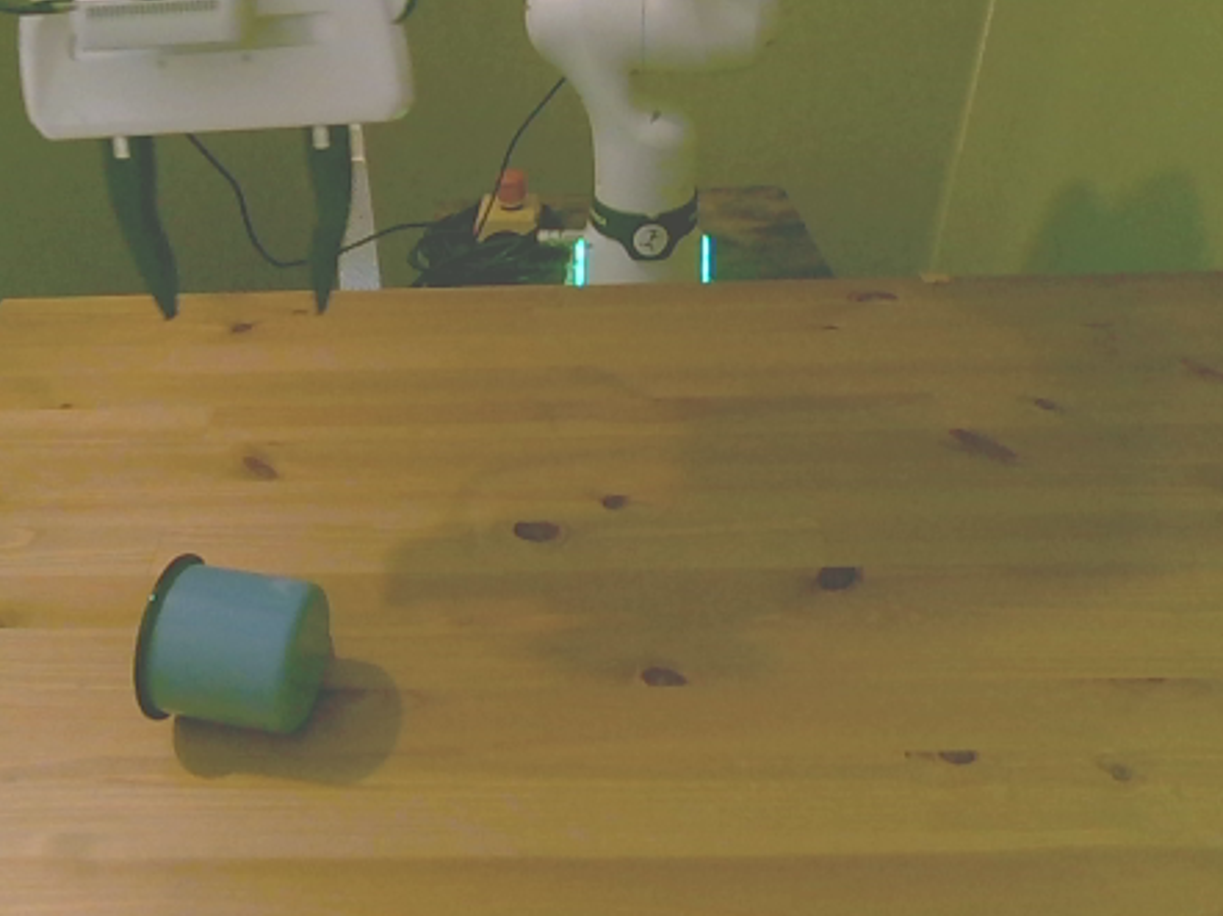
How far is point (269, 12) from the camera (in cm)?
53.9
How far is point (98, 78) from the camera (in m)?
0.558
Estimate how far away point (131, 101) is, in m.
0.558
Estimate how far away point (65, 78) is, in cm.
56.0
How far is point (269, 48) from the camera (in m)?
0.541
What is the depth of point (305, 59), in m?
0.540
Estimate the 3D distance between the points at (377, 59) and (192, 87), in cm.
9.8
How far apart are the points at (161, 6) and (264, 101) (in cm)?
6.8
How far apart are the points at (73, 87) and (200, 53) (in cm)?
7.2
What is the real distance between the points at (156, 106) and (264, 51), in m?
0.065
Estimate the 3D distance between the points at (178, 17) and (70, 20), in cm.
5.8
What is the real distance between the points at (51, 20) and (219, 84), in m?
0.092
